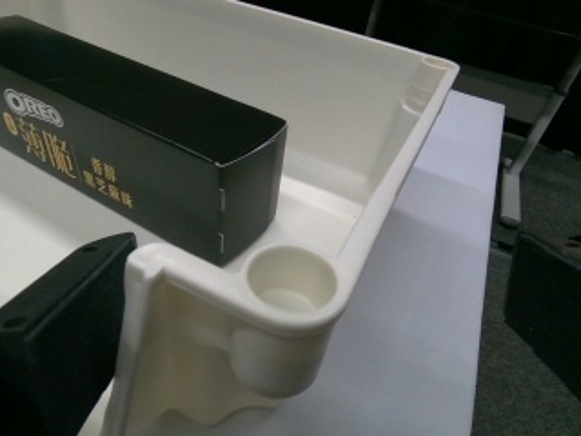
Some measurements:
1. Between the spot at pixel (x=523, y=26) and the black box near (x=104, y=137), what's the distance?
about 201.1 cm
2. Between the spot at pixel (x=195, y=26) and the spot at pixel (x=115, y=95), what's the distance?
about 10.9 cm
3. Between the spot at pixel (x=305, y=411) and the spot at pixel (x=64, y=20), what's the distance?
about 31.1 cm
